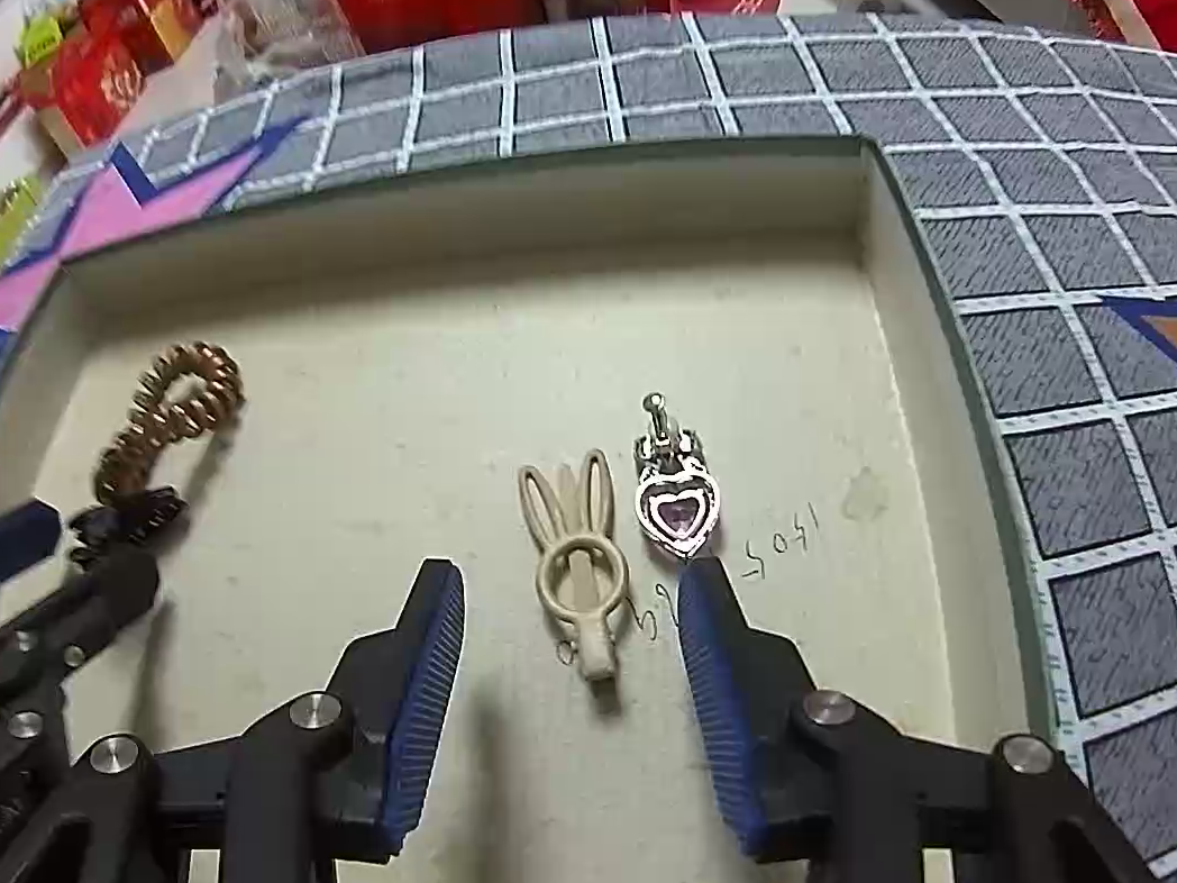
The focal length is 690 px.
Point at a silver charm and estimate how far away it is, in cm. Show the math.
Location: (675, 489)
Edge pixels: (638, 477), (711, 475)
Span in the image = sqrt((711 - 638)^2 + (477 - 475)^2) = 73 px
True span: about 1.6 cm
Depth = focal length * true span / span in the image = 690 * 1.6 / 73 = 15.1 cm
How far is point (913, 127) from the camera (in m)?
0.22
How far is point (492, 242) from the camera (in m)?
0.20
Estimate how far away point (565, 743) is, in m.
0.13
